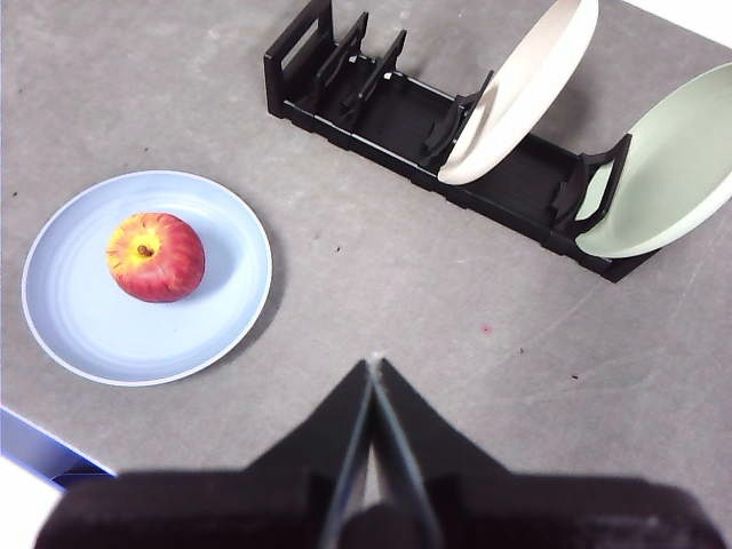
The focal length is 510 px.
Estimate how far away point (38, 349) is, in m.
0.428
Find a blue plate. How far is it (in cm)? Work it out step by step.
Pixel: (112, 337)
Edge pixels: (23, 277), (270, 277)
Size in the image = 270 − 23 = 247 px
Physical size ≈ 20.1 cm
Distance from the camera = focal length × physical size / size in the image = 510 × 20.1 / 247 = 41.5 cm
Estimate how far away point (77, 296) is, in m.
0.450
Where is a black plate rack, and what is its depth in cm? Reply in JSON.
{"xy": [347, 96], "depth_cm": 56.4}
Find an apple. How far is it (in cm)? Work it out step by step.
Pixel: (156, 260)
Edge pixels: (155, 213), (155, 302)
Size in the image = 302 − 213 = 89 px
Physical size ≈ 7.2 cm
Distance from the camera = focal length × physical size / size in the image = 510 × 7.2 / 89 = 41.3 cm
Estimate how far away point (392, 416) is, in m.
0.097
